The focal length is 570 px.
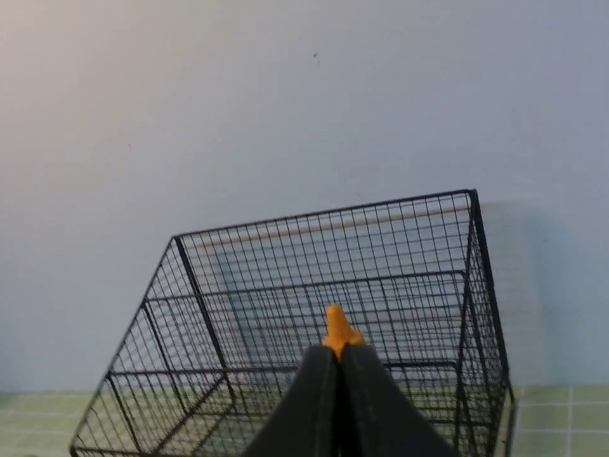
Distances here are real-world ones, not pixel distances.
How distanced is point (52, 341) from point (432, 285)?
1.958 feet

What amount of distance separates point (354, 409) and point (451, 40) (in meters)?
0.48

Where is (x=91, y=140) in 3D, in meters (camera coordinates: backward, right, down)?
(-0.702, -0.255, -0.105)

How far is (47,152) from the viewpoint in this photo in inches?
28.91

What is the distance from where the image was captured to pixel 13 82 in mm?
709

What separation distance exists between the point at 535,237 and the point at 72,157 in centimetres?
54.5

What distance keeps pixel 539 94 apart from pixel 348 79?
17.4 centimetres

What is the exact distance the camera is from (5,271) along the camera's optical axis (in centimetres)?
85.7

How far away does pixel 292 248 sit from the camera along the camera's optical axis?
66.1 cm

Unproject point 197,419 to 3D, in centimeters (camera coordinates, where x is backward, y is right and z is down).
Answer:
(-74.1, -13.7, 24.6)

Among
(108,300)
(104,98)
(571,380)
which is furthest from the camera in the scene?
(108,300)

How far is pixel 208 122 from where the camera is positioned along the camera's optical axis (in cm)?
63.2

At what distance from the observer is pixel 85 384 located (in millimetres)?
899

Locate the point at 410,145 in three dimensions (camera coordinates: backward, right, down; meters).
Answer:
(-0.559, 0.103, -0.081)

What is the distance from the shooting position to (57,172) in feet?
2.43

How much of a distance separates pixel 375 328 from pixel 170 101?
342 millimetres

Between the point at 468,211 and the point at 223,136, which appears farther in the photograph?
the point at 223,136

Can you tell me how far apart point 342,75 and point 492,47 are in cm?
14.0

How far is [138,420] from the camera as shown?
79.4 centimetres

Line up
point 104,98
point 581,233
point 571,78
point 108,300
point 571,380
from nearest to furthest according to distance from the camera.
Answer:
point 571,78
point 581,233
point 571,380
point 104,98
point 108,300

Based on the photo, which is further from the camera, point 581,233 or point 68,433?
point 68,433

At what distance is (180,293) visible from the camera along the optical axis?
743 millimetres

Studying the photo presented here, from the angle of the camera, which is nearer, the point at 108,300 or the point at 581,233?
the point at 581,233
